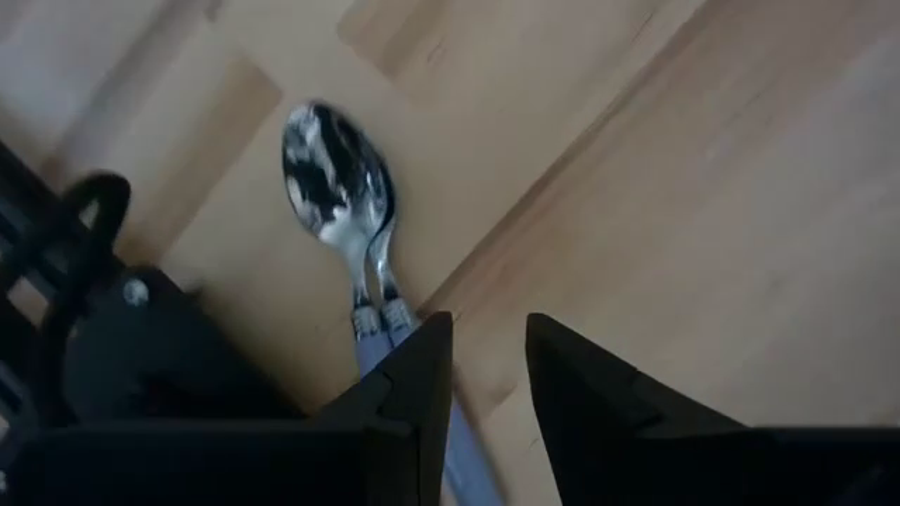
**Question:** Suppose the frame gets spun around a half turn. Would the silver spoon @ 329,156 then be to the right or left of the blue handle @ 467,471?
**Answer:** right

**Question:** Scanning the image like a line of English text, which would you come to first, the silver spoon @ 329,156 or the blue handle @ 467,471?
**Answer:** the silver spoon

